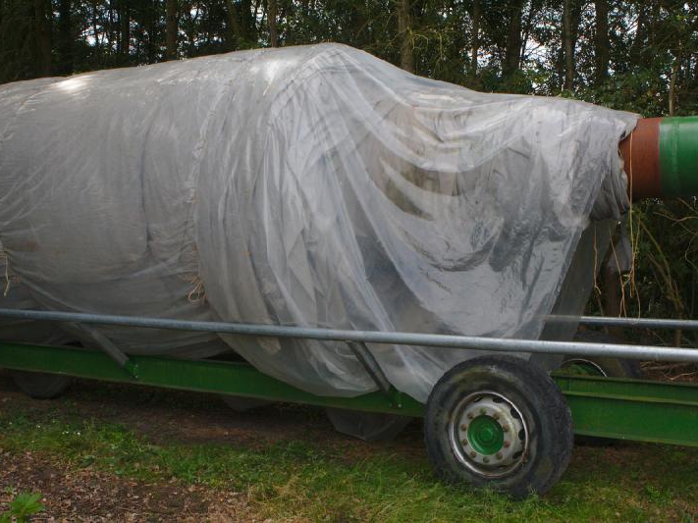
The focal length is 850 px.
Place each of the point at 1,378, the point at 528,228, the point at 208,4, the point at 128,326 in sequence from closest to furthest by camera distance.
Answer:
1. the point at 528,228
2. the point at 128,326
3. the point at 1,378
4. the point at 208,4

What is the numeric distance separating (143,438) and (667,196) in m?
4.21

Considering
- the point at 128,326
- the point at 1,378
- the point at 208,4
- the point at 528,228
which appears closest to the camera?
the point at 528,228

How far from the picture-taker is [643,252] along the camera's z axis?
9.08 meters

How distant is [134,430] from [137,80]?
2.85m

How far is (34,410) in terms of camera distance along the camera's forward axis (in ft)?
25.1

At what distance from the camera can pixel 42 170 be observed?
22.8 ft

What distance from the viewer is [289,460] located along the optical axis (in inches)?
236

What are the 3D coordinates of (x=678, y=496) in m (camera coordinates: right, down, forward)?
(2.04, 1.46, 5.24)

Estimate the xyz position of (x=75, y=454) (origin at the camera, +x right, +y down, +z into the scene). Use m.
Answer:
(-1.98, 1.40, 6.20)

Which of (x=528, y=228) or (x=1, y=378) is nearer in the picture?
(x=528, y=228)

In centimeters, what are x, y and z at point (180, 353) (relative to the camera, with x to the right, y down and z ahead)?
(-133, 73, 676)

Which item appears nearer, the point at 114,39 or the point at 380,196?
the point at 380,196

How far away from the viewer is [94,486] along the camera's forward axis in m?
5.58

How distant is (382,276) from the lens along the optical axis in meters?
5.60

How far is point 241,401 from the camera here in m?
7.23

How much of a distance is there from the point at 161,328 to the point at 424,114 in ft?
8.16

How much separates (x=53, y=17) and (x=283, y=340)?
13962 millimetres

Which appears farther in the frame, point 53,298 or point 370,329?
point 53,298

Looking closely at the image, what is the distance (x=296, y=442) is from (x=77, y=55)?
1384 centimetres

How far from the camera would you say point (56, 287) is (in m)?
6.93

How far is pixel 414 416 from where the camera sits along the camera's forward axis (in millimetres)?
5754

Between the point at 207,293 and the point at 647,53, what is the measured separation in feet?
23.1
